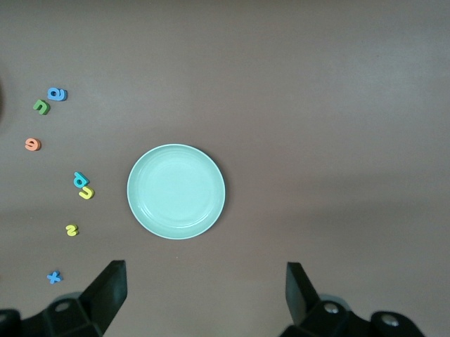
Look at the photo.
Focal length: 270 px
The distance between the lens and the green plate at pixel (x=176, y=191) is 57 centimetres.
To line up with the green plate at pixel (x=176, y=191), the gripper must shift left.
